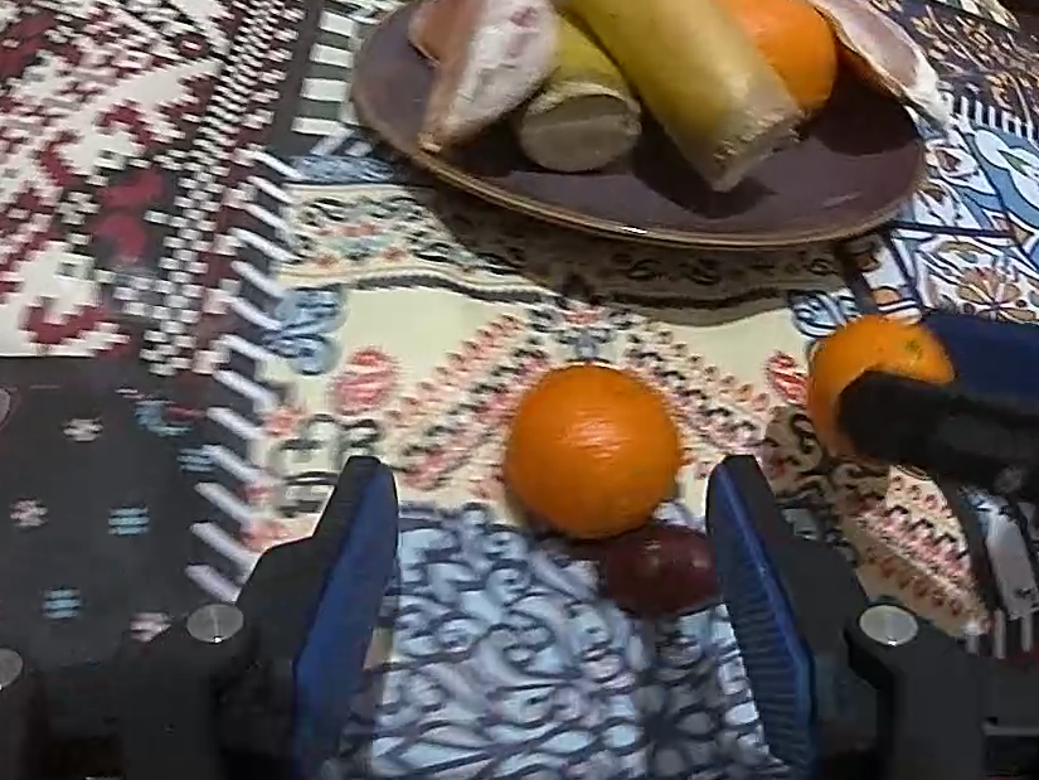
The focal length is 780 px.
If a radar at the camera scanned the scene, which of the orange at x=592, y=447 or the peeled pomelo segment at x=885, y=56 would give the shorter echo delay?

The orange.

Imagine walking toward the camera from a point far beyond both objects along its line of sight. Which would you reach second, the orange at x=592, y=447 or the peeled pomelo segment?

The orange.

If the photo is cropped starting at the upper edge, would the orange at x=592, y=447 be removed before the peeled pomelo segment?

No.

If the peeled pomelo segment were pushed toward the left edge of the photo, would it get horizontally farther from the orange at x=592, y=447?

No.

Would the horizontal pixel coordinate of the centre be smaller than that of the peeled pomelo segment?

Yes.

If you crop this photo a little at a time from the top edge, which of the orange at x=592, y=447 or the peeled pomelo segment gets cut off first?

The peeled pomelo segment.

